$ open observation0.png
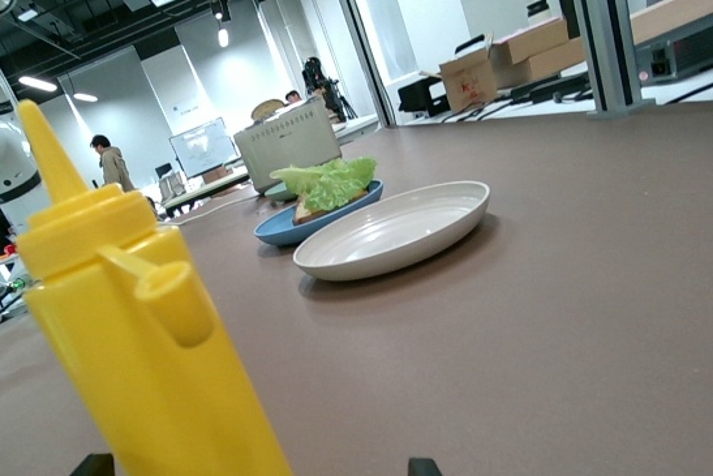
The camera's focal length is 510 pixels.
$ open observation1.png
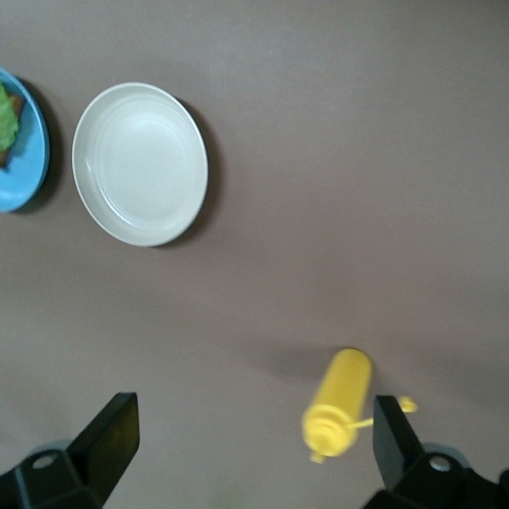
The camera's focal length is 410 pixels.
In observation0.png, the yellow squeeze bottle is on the left.
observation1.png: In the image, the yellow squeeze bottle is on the right.
